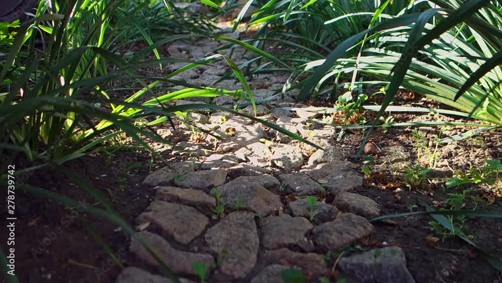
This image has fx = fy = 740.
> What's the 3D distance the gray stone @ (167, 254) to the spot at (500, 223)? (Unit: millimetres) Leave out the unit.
707
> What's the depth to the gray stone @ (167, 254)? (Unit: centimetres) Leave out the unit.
132.0
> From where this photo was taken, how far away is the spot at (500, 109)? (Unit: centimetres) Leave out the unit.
186.3
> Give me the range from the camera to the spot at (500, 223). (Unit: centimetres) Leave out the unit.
154.7
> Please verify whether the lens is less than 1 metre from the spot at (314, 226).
no
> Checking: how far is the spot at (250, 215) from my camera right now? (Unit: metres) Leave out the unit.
1.470
